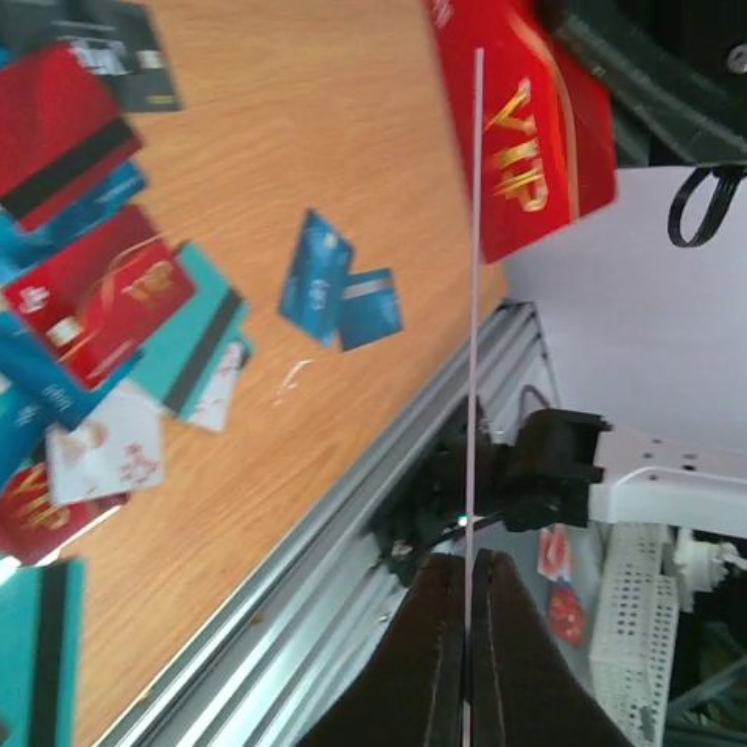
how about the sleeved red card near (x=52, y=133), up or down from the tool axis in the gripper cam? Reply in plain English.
For the fingers to point right at the sleeved red card near (x=52, y=133), the wrist-cam view says move up.
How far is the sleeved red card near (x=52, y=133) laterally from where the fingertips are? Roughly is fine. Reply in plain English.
To be in line with the sleeved red card near (x=52, y=133), the fingertips should slide 187 mm to the left.
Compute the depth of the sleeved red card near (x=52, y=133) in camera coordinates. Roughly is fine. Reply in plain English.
The distance between the lens and the sleeved red card near (x=52, y=133) is 268 mm.
